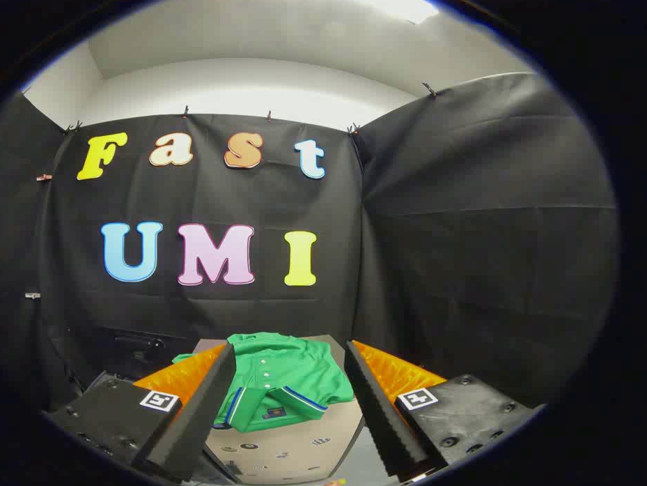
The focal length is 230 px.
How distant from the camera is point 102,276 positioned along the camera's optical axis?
2.168ft

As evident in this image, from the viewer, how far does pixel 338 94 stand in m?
1.319

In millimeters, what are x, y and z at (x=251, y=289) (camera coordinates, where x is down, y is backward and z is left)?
(251, -1007, 335)

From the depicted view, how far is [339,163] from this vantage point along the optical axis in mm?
1243

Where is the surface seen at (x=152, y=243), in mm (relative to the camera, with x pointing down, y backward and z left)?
(-5, -817, 763)

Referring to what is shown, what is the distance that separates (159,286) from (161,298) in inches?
2.47

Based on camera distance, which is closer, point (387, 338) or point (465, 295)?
point (465, 295)

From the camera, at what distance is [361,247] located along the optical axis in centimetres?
118.5

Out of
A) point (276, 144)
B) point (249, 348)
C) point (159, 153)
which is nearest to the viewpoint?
point (249, 348)

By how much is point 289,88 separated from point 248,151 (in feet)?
2.248

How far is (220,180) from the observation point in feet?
3.280

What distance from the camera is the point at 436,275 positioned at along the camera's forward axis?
0.771 meters

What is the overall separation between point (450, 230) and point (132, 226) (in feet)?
4.330

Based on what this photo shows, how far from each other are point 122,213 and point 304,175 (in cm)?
97.2

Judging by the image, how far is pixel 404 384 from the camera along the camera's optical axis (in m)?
0.084

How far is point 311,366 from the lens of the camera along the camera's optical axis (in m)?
0.369

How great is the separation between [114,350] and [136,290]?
0.421m

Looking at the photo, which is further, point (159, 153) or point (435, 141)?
point (159, 153)

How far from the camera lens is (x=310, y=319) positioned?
3.579ft

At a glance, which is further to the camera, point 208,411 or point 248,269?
point 248,269

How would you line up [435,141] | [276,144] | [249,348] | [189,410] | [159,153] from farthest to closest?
[276,144]
[159,153]
[435,141]
[249,348]
[189,410]

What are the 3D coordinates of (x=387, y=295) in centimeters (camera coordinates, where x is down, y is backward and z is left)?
(27.3, -100.8, -30.3)

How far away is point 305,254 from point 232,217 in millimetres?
414
